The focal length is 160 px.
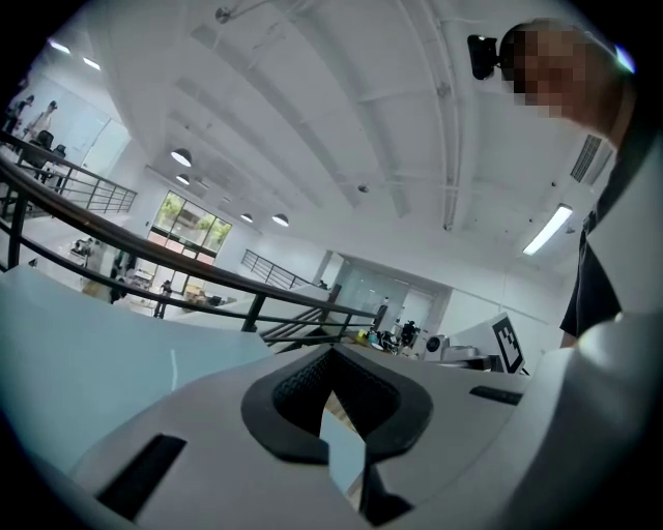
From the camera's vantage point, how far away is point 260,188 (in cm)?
528.0

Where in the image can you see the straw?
(173, 365)

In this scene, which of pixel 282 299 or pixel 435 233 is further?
pixel 435 233

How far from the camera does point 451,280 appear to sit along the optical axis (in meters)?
2.846

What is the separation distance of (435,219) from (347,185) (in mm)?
2447

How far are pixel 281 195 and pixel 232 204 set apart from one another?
2573 millimetres

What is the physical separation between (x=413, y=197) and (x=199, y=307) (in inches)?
157.09

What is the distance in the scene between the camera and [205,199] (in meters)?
5.073

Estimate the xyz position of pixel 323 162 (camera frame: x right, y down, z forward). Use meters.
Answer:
(-0.187, -2.448, 3.281)

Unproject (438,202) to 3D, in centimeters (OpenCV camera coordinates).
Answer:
(229.1, -136.5, 283.9)

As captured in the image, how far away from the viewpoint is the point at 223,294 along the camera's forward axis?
6.547 m

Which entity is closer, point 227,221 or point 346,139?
point 346,139

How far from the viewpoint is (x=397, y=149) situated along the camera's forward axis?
2.252 m

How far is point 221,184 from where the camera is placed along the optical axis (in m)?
5.198

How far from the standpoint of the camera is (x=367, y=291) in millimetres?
5192

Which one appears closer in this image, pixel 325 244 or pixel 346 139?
pixel 346 139

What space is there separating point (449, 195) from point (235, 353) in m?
3.394

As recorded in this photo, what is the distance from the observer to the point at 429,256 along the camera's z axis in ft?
10.589
